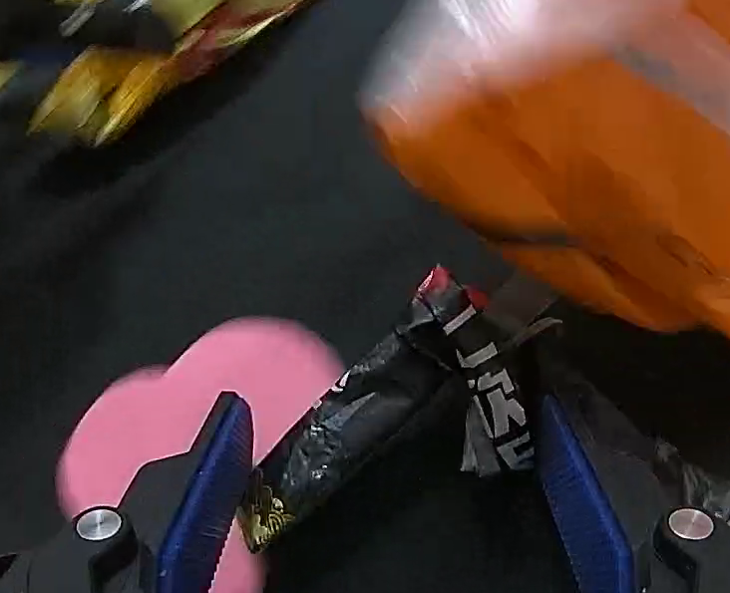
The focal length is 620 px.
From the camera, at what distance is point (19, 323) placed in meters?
0.174

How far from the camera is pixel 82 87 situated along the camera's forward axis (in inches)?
7.43

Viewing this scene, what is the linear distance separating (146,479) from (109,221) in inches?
5.00

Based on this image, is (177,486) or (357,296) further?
(357,296)

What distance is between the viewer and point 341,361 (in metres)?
0.153

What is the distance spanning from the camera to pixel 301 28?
0.239 m

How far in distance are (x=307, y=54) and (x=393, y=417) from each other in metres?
0.162

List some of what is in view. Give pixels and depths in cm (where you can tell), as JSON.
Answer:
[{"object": "big orange bag", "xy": [671, 101]}, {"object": "black crumpled wrapper", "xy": [392, 410], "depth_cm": 12.2}]

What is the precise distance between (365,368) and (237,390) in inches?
1.72

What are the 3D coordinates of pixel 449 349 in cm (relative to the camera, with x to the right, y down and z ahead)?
(1.6, 1.0, 11.9)

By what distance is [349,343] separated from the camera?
0.510 feet

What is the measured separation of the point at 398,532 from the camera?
0.424ft

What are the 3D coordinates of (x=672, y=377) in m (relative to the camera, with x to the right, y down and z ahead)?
(0.076, 0.021, 0.139)

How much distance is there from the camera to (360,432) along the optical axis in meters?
0.121

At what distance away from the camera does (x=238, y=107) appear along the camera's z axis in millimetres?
215

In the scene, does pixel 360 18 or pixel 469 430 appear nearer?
pixel 469 430

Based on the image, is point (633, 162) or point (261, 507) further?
point (261, 507)

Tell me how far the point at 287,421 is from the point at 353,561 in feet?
0.124
